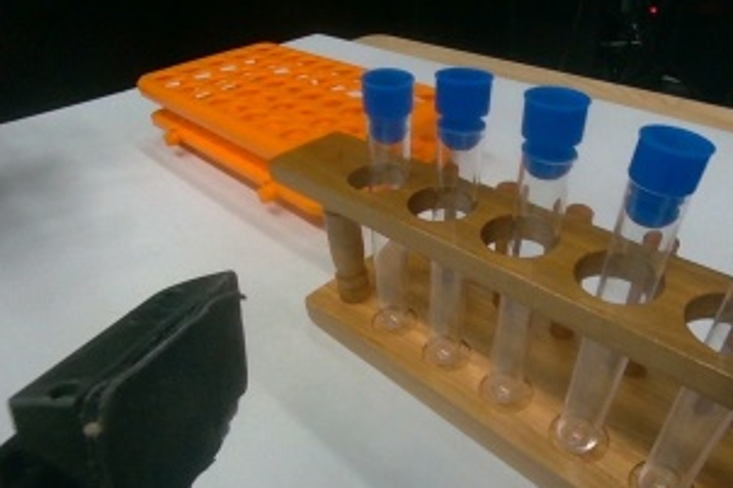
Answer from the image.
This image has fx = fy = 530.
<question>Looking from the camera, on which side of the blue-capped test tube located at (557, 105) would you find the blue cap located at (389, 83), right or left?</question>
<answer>Left</answer>
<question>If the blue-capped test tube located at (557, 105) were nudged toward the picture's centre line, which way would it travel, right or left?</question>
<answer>Left</answer>
